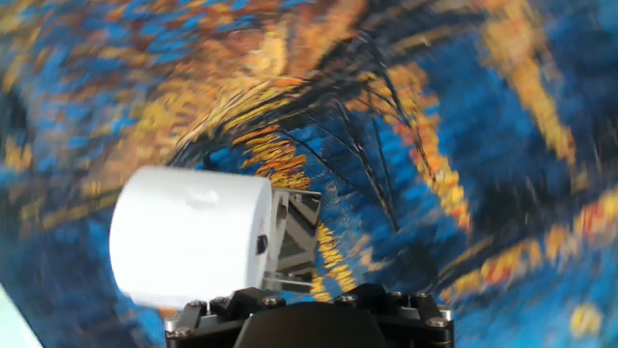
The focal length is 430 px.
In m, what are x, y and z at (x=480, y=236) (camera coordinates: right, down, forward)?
(0.164, 0.055, 0.430)

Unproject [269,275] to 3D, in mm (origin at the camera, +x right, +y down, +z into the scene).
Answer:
(-45, 99, 451)

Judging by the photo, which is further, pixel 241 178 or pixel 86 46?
pixel 86 46

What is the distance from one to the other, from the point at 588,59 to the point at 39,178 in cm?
55.8

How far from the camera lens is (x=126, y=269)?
34.1 centimetres

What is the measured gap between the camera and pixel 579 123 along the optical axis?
411mm

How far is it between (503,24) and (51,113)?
0.46 metres

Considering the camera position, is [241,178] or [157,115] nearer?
[241,178]

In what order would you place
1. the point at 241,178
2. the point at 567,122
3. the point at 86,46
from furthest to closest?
1. the point at 86,46
2. the point at 567,122
3. the point at 241,178

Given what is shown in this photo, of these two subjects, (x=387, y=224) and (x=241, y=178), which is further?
(x=387, y=224)

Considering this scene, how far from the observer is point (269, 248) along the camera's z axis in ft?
1.47

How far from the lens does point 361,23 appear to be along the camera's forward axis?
419 millimetres

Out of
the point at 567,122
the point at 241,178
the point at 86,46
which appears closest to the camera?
the point at 241,178

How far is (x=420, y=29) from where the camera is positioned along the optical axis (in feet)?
1.36

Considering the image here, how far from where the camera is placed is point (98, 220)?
0.46 m

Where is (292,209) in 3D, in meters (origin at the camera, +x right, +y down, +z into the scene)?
(-0.021, 0.029, 0.441)

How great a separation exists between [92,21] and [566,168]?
0.49m

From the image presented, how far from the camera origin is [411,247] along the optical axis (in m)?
0.44

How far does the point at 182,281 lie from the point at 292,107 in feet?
0.64

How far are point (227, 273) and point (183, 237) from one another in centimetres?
4.3

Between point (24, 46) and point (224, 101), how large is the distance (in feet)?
0.71

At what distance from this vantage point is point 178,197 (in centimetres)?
34.8

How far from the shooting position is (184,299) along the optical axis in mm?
356
